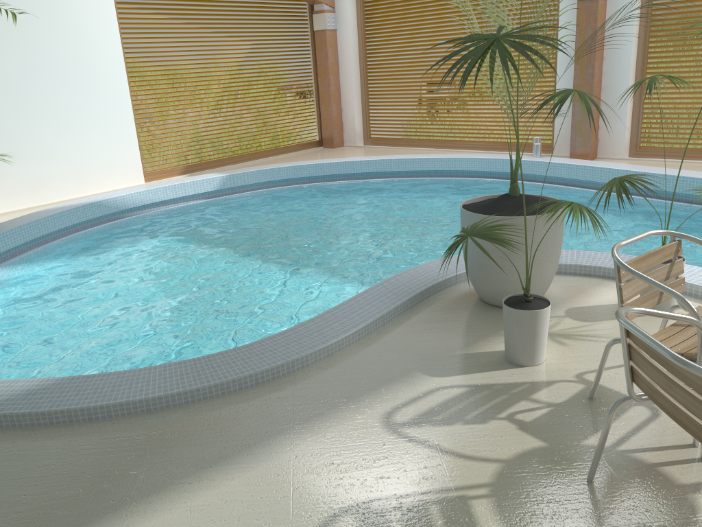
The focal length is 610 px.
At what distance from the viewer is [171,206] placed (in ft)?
29.1

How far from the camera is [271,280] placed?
5544mm

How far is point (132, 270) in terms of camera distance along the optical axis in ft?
19.9

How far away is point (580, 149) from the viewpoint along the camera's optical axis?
888cm

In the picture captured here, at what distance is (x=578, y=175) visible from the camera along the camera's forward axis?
327 inches

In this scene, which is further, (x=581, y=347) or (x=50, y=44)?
(x=50, y=44)

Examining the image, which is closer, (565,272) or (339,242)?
(565,272)

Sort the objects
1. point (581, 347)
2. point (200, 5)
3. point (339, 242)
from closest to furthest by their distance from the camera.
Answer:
point (581, 347), point (339, 242), point (200, 5)

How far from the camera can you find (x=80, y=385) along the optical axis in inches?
124

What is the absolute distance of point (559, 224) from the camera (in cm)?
373

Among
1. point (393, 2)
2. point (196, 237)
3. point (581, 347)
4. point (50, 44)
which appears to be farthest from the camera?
point (393, 2)

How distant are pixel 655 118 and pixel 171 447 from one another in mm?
8539

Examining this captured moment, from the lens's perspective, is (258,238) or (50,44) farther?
(50,44)

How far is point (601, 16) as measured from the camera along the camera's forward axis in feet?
27.3

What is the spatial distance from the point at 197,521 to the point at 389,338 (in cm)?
168

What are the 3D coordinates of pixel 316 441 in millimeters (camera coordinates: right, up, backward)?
(-153, -785, -2684)

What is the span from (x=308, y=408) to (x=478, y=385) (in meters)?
0.85

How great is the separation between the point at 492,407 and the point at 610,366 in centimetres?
75

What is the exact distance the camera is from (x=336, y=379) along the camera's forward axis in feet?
10.5

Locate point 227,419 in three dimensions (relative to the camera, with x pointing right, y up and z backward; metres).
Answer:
(-0.59, -0.74, -2.90)

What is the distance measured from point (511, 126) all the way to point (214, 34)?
911cm

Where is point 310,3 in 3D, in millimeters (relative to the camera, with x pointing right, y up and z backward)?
(-753, 4804, -11226)

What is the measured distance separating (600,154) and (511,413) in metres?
7.25
